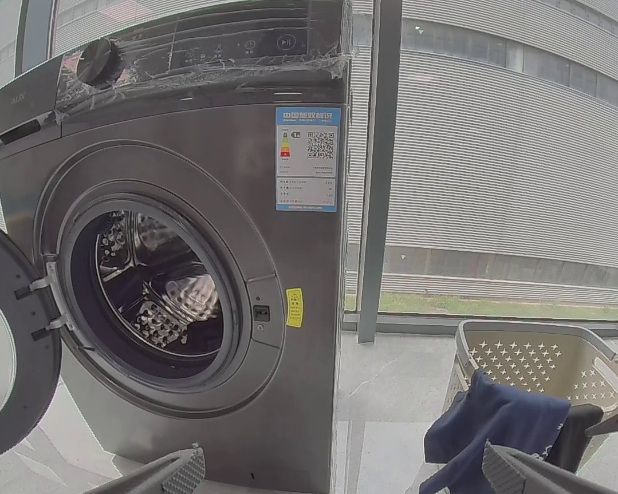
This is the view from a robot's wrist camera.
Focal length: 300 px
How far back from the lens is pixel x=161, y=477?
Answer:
Around 2.6 inches.
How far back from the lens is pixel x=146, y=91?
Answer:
Around 12.2 inches.
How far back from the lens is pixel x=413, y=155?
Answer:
Around 40.8 inches.
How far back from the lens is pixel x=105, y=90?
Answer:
Around 12.3 inches.
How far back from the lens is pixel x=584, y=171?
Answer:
Around 37.4 inches.
